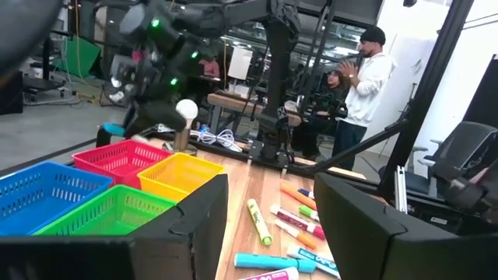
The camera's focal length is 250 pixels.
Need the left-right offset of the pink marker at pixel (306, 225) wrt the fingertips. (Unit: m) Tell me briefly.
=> My estimate is 0.097 m to the right.
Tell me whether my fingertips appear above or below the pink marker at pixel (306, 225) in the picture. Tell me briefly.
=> In the picture, the fingertips are above the pink marker at pixel (306, 225).
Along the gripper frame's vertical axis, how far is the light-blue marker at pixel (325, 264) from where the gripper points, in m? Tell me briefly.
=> Jog 0.251 m down.
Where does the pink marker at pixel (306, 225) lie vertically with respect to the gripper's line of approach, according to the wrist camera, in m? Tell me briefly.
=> Nudge it 0.260 m down.
